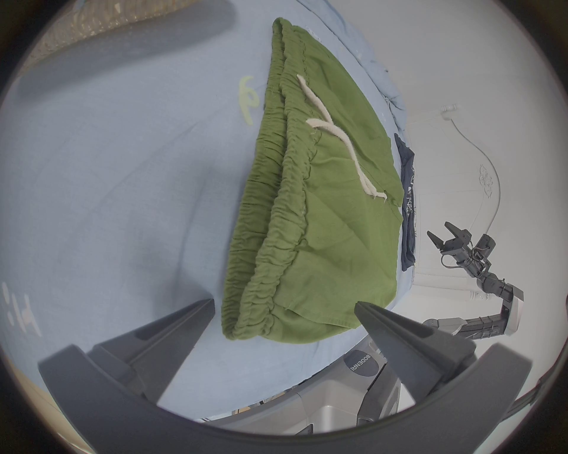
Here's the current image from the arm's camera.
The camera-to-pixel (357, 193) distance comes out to 5.5 inches.
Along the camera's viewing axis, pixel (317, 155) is 4.5 inches out.
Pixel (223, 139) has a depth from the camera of 3.6 inches.
